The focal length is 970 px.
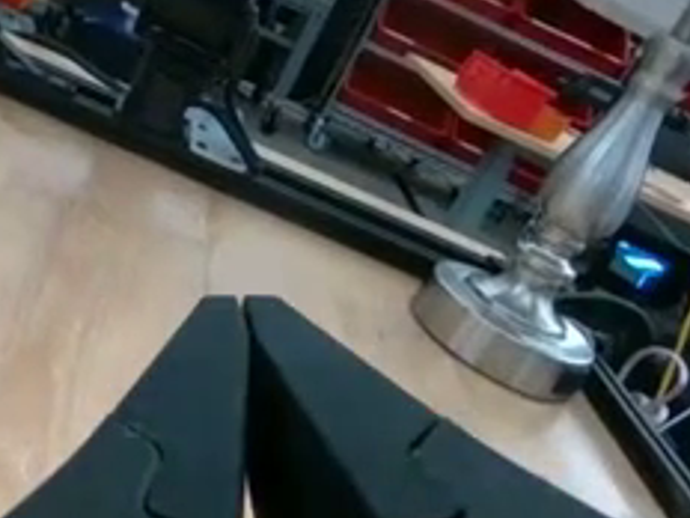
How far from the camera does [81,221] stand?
57.4 centimetres

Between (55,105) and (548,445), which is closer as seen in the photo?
(548,445)

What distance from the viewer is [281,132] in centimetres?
458.0

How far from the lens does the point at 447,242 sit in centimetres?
86.2

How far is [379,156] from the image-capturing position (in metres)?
4.826

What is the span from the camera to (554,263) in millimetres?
707

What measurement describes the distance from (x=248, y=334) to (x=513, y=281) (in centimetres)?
63.6

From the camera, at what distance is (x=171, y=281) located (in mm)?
566

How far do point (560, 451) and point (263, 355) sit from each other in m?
0.573

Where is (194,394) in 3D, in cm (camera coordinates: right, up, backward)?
(-1.2, -1.1, -7.9)

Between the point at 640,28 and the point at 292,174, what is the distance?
0.934 ft

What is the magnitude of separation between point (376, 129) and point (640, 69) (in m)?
4.129

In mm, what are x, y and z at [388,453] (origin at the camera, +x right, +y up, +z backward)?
(3, -14, -72)

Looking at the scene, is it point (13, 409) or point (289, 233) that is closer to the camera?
point (13, 409)

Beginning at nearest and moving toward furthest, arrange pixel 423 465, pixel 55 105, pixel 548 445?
pixel 423 465 → pixel 548 445 → pixel 55 105

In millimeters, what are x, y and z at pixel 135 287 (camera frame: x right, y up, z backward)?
(-118, -16, -534)

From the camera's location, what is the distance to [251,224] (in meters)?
0.718

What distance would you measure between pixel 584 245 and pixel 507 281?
58 mm

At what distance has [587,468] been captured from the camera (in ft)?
2.084

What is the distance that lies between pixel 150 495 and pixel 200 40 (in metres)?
0.682

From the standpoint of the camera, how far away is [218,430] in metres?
0.073

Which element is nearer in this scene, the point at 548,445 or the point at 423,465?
the point at 423,465

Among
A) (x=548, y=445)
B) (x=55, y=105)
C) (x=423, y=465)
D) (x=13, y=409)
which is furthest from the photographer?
(x=55, y=105)
